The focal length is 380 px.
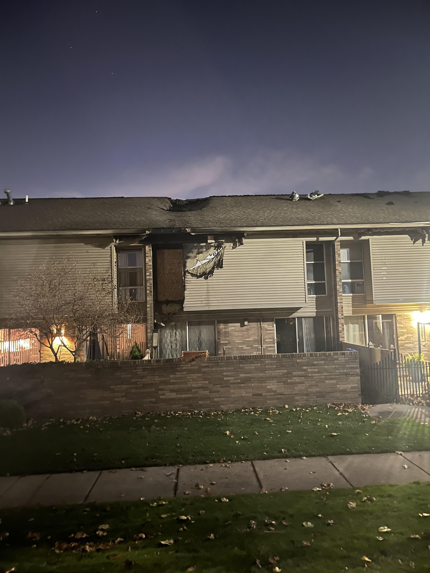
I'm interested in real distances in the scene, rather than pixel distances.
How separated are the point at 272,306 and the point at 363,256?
519cm

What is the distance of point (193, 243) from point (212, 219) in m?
1.52

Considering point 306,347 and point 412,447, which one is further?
point 306,347

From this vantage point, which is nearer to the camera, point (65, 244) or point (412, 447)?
point (412, 447)

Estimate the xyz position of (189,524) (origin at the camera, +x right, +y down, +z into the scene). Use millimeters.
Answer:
(-347, 3293, 5320)

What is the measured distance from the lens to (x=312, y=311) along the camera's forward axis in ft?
57.0

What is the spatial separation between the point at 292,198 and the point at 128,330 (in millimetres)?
10753

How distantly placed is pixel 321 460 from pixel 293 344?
977cm

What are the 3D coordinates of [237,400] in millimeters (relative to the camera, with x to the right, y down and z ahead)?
(649, 3346, 11289)

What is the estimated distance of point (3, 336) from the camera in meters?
15.9

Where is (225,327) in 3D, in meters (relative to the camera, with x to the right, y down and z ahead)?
(0.46, 1.82, 16.91)

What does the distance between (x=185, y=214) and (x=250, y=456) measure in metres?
12.3

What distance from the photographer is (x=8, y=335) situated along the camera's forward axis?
1580 centimetres

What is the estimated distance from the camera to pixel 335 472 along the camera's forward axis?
7102mm

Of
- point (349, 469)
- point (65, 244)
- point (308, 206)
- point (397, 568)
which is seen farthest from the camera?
point (308, 206)

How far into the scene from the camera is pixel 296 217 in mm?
17438

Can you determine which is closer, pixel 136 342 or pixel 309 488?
pixel 309 488

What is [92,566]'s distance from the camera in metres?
4.41

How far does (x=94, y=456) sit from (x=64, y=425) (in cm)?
258

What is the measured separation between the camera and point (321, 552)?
454 centimetres

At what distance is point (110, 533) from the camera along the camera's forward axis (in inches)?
202

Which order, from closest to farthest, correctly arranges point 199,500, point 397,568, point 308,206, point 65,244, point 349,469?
point 397,568, point 199,500, point 349,469, point 65,244, point 308,206

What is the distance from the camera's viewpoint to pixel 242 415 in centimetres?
1064
